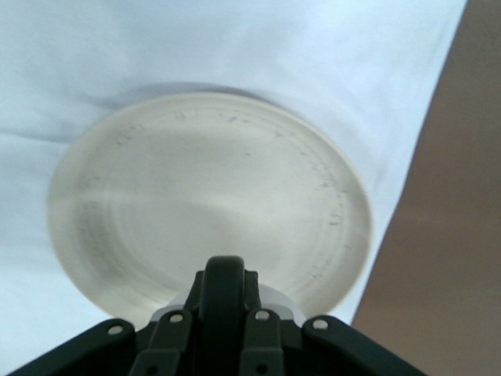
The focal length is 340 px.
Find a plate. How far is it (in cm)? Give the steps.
Position in the image: (213, 191)
Edge pixels: (47, 216), (365, 196)
Size in pixels = sqrt((365 - 47)^2 + (216 - 196)^2) = 319 px
True size: about 22.4 cm
Depth = focal length * true size / size in pixels = 340 * 22.4 / 319 = 23.9 cm
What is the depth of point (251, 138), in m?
0.23
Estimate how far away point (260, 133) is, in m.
0.22
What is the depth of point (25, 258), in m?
0.29
